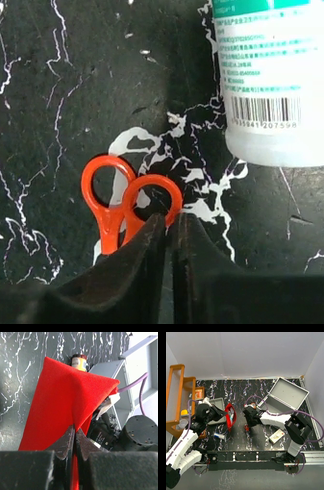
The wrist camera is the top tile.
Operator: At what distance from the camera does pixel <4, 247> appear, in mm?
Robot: 184 mm.
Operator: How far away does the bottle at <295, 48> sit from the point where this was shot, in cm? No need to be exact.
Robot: 9 cm.
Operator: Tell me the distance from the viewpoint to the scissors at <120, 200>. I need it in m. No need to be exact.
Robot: 0.16 m.
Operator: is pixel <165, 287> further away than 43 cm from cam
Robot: No.
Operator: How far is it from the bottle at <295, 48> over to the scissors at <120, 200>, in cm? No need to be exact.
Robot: 10 cm.
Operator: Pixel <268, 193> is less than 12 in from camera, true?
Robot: Yes.
